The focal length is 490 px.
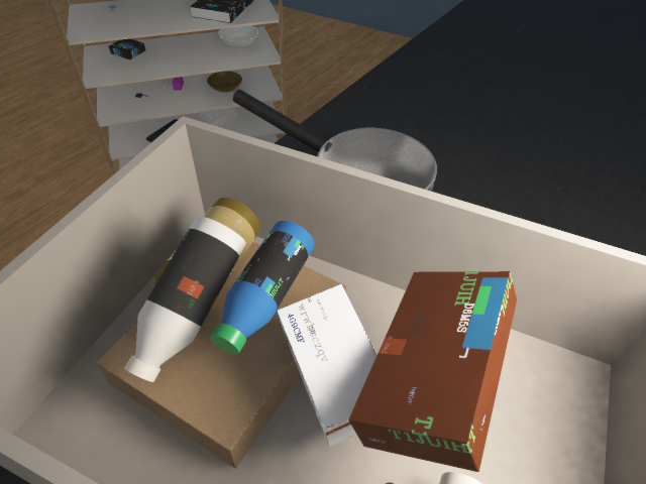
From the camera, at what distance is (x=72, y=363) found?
0.561 meters

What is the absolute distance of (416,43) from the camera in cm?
114.6

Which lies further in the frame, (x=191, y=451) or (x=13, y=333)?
(x=191, y=451)

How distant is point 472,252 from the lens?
0.554 m

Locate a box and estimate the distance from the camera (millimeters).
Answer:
(329,356), 440 millimeters

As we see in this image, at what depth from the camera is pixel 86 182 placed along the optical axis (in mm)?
1846

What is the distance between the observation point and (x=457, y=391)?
35.7 centimetres

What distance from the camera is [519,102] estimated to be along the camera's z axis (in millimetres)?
983

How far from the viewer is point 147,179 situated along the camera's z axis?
0.579 meters

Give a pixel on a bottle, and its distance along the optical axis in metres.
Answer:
(184, 294), 0.453 metres

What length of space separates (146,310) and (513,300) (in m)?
0.337

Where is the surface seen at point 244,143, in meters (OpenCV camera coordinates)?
(-0.095, -0.120, 0.590)

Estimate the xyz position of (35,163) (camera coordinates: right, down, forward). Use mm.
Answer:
(-1130, -308, 1911)

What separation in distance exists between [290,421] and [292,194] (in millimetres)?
271

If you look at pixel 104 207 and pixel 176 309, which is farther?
pixel 104 207

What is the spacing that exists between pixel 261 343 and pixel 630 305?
394 mm

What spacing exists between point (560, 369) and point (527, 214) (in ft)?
0.889

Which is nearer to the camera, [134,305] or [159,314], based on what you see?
[159,314]

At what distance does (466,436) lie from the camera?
326mm
